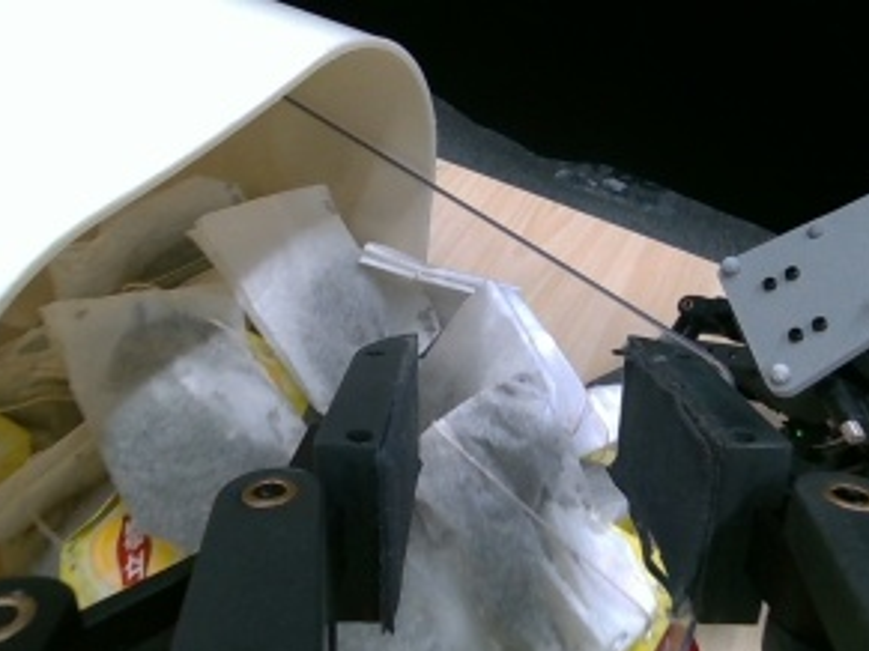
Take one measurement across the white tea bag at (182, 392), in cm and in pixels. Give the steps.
Physical size ≈ 3.4 cm
Edge pixels: (99, 439), (251, 355)
Size in the image = √((251 - 99)² + (439 - 355)²) = 174 px
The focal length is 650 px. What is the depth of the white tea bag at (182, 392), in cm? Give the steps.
Depth = focal length × physical size / size in the image = 650 × 3.4 / 174 = 12.7 cm
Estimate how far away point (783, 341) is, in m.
0.20
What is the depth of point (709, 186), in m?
1.12
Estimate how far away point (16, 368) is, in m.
0.15
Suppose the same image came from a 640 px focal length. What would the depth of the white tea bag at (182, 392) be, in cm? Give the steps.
Depth = focal length × physical size / size in the image = 640 × 3.4 / 174 = 12.5 cm
